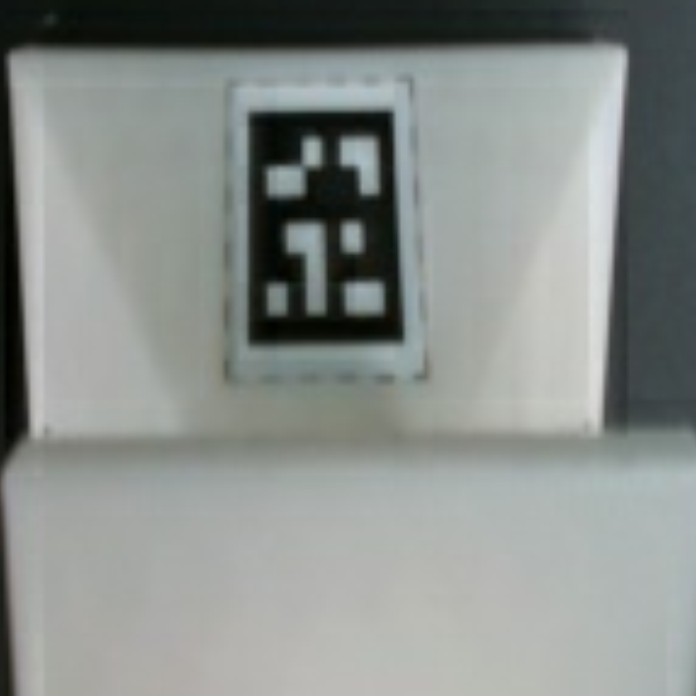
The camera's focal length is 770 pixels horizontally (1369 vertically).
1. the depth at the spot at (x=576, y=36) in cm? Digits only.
12.4
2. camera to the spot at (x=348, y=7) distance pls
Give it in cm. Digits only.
11.9
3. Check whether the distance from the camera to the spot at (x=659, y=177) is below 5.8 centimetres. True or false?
False
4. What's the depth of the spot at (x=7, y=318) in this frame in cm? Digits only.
11.9
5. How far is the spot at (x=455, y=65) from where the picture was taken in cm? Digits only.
11.2
